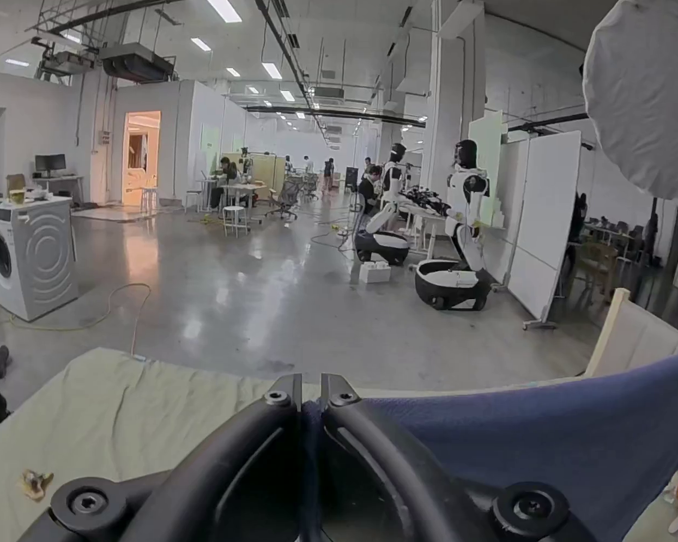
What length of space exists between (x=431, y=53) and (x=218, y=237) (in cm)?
559.1

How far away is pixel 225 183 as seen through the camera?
5556mm

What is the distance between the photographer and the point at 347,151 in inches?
259.29

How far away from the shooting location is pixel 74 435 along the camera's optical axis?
20.52 inches

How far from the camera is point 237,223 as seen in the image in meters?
4.831

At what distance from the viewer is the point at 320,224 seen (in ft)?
19.603

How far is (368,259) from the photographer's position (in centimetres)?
388.2

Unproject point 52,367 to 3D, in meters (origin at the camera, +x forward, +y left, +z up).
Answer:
(1.199, 1.598, -0.607)

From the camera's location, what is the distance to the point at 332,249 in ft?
14.590

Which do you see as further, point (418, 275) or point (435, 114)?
point (435, 114)

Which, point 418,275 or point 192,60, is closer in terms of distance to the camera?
point 418,275

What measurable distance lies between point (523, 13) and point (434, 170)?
3.916m

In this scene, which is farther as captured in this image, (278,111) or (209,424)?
(278,111)

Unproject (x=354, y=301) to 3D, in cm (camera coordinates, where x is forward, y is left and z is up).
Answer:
(285.0, -14.4, -28.2)

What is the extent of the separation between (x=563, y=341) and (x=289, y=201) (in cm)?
540.6

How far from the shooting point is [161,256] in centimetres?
337.3

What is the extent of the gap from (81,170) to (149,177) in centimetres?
166.8

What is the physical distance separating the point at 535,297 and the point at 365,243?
2100 millimetres

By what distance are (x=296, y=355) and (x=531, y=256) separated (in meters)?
2.511

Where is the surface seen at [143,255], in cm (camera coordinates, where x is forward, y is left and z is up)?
(332.7, 241.1, 15.6)

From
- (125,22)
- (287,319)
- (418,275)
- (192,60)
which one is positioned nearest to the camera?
(287,319)

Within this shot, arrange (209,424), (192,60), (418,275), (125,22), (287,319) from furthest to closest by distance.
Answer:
1. (192,60)
2. (125,22)
3. (418,275)
4. (287,319)
5. (209,424)

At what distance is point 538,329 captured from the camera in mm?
2462
